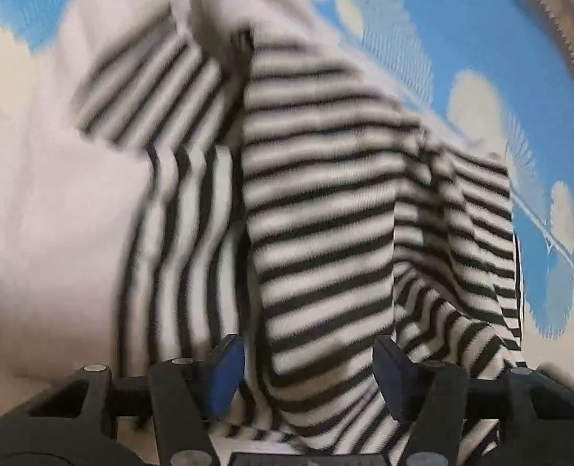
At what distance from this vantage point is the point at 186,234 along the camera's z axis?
8.65 inches

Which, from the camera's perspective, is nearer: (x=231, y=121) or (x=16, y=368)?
(x=16, y=368)

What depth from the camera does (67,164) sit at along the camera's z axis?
0.19 meters

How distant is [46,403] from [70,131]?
0.17 metres

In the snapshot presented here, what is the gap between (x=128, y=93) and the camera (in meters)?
0.22

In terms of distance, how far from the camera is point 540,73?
72.8 cm

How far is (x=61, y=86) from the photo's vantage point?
196mm

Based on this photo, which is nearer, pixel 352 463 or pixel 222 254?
pixel 352 463

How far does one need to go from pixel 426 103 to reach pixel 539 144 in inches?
14.39

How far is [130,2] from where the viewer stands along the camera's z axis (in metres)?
0.22

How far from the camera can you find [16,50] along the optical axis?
18.0 cm

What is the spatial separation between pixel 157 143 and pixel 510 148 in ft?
1.68

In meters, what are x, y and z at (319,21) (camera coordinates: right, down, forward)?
(0.026, -0.193, 0.329)

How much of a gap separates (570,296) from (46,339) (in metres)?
0.78

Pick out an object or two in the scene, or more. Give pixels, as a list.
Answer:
- black-and-white striped garment (323, 211)

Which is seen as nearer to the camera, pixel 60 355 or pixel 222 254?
pixel 60 355

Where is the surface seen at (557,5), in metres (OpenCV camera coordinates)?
(0.887, -0.785, 0.957)

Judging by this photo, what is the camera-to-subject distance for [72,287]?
0.608 feet
